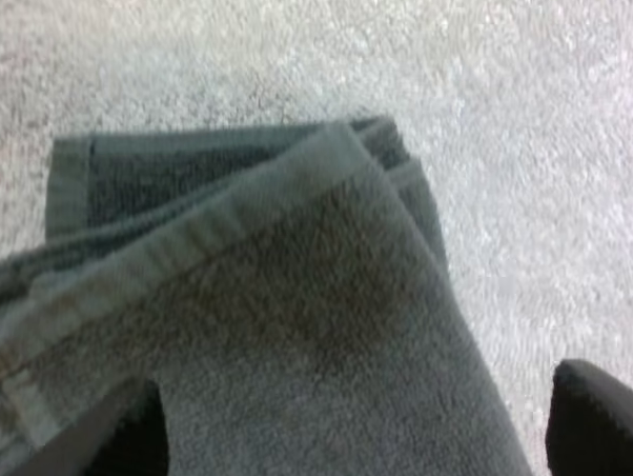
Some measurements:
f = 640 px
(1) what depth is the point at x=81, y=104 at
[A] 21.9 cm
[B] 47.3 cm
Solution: [A]
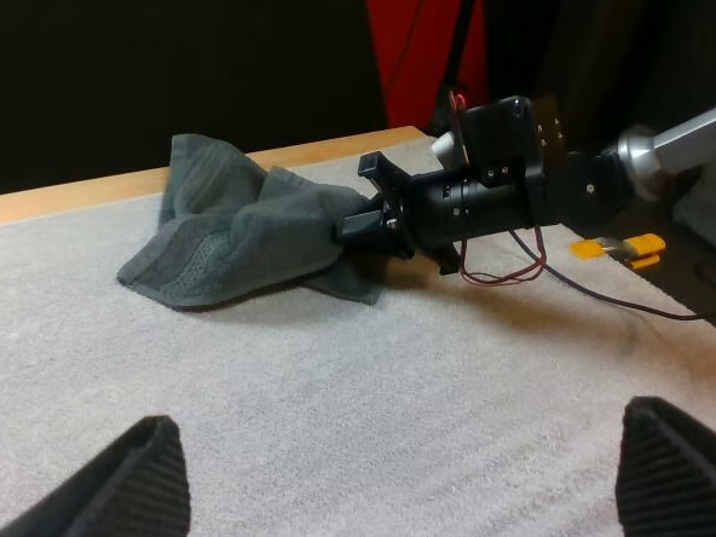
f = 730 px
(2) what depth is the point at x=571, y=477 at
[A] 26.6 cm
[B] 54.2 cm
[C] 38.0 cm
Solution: [B]
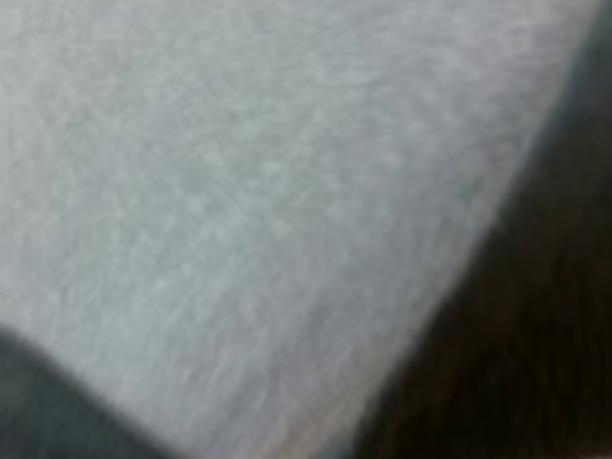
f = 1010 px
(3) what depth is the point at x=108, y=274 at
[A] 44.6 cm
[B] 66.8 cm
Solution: [A]
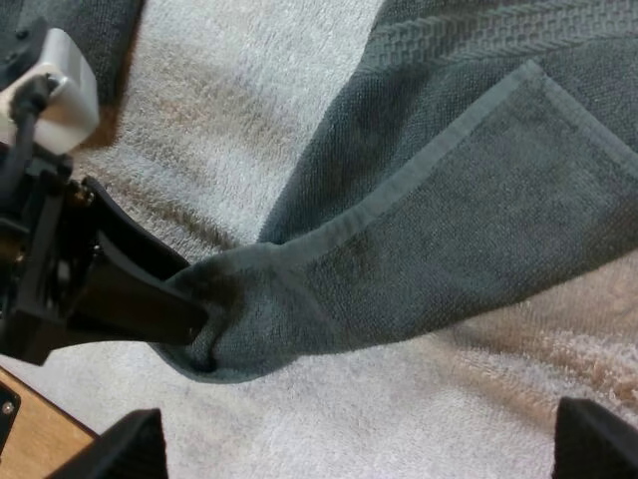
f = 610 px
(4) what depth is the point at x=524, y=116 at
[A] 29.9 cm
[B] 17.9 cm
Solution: [A]
